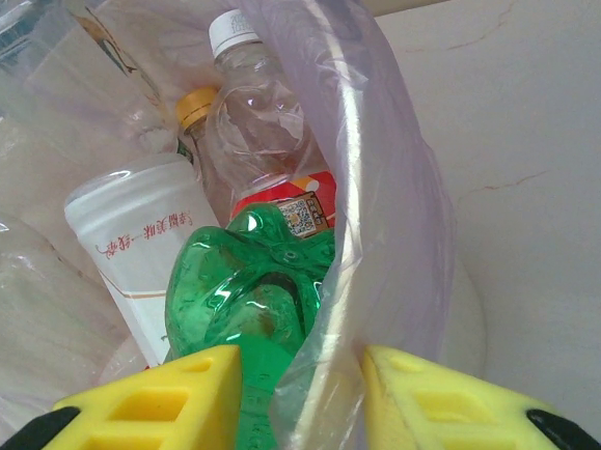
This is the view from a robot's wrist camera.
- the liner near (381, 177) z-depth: 9 centimeters
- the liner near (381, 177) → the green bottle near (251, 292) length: 5 centimeters
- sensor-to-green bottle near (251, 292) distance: 12 centimeters
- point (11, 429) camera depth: 20 centimeters
